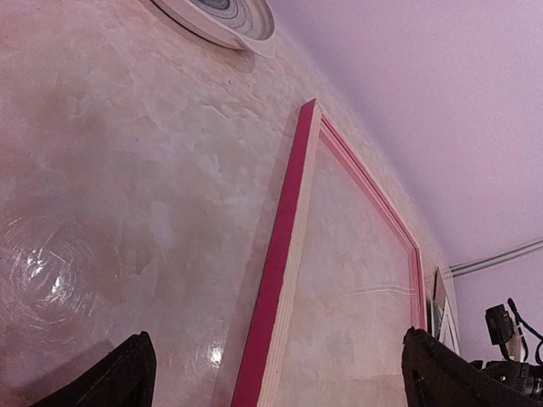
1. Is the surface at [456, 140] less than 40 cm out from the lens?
No
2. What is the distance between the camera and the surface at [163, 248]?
14.7 cm
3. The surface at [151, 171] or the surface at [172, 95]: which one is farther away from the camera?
The surface at [172, 95]
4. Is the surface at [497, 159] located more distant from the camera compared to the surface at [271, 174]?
Yes
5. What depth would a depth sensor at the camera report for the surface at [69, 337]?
9.6 cm
